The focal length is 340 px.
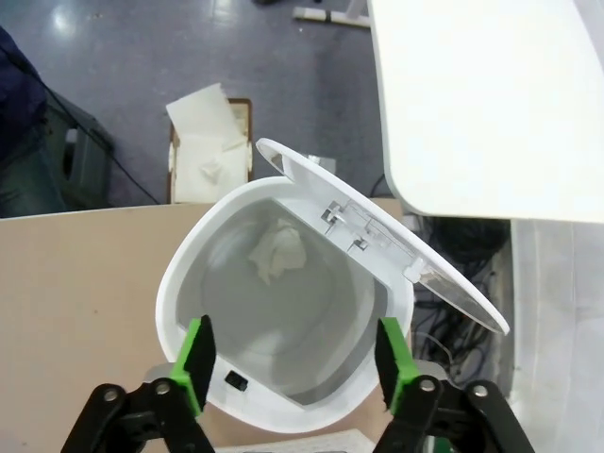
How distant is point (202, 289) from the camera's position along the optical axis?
0.628ft

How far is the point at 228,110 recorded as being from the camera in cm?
96.9

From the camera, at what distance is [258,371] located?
193 millimetres

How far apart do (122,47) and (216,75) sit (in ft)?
1.423

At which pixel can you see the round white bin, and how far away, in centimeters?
(174, 293), 16.7 centimeters

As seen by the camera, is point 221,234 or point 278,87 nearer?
point 221,234

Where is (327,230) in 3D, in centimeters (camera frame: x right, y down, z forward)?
(1.3, -0.2, 19.0)

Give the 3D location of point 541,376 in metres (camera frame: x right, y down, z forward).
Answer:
(0.968, 0.580, 1.073)

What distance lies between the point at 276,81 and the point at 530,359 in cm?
152.3

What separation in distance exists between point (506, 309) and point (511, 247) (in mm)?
274

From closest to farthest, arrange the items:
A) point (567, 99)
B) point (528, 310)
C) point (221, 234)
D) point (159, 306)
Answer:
1. point (159, 306)
2. point (221, 234)
3. point (567, 99)
4. point (528, 310)

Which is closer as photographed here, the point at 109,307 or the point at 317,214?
the point at 317,214

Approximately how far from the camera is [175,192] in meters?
0.960

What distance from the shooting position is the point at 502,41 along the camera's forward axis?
402 mm

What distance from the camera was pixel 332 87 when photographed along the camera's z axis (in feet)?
4.116

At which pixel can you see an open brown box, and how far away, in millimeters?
[209, 152], 980 millimeters

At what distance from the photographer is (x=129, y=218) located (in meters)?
0.286

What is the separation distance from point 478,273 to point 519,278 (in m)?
0.188

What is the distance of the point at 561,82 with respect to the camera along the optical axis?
0.425m
